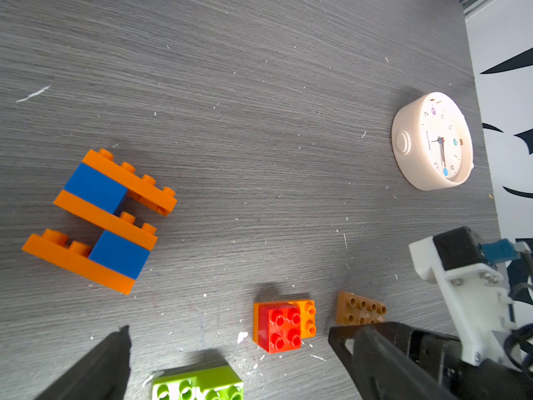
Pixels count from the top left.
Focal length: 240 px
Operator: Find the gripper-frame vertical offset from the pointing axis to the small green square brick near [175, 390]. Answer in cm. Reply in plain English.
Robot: For the arm to point straight at the small green square brick near [175, 390], its up/down shift in the gripper frame is 10.4cm down.
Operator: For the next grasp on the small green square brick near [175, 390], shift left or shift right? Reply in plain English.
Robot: Measured against the claw, the small green square brick near [175, 390] lies left.
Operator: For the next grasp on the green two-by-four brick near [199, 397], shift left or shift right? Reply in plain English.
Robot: Measured against the claw, the green two-by-four brick near [199, 397] lies left.
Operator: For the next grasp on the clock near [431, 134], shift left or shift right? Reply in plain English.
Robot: Measured against the claw, the clock near [431, 134] lies right.
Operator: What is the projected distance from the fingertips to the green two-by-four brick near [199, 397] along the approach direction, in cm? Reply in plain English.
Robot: Along the gripper's pointing direction, the green two-by-four brick near [199, 397] lies ahead of the fingertips by 3.7cm.
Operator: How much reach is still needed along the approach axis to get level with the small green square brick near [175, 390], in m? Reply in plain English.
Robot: For the fingertips to be even with the small green square brick near [175, 390], the arm must advance 0.042m.
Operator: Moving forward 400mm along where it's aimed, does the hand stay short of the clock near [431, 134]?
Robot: nope
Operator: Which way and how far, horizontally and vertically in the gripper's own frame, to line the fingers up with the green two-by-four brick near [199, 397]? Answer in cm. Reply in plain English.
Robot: The alignment correction needed for the green two-by-four brick near [199, 397] in the tool frame is 2.6cm left and 10.4cm down.
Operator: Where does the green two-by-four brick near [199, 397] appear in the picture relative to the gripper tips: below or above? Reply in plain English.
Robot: In the picture, the green two-by-four brick near [199, 397] is below the gripper tips.
